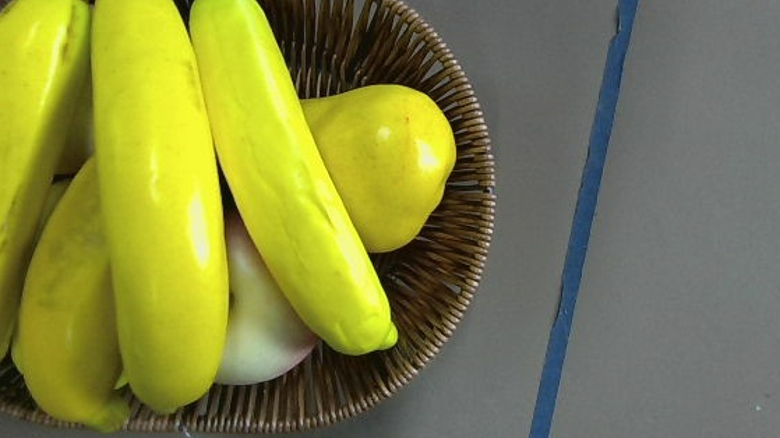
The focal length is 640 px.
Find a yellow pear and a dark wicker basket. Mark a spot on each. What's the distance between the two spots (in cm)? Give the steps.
Yellow pear: at (384, 154), depth ≈ 27.1 cm
Dark wicker basket: at (461, 131), depth ≈ 30.8 cm
Gap in the image plane ≈ 3.6 cm
Depth gap = 30.8 - 27.1 = 3.7 cm
Distance = sqrt(gap in the image plane^2 + depth gap^2) = sqrt(3.6^2 + 3.7^2) = 5.2 cm
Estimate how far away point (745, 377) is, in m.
0.345
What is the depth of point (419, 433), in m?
0.350
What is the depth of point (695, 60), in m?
0.344
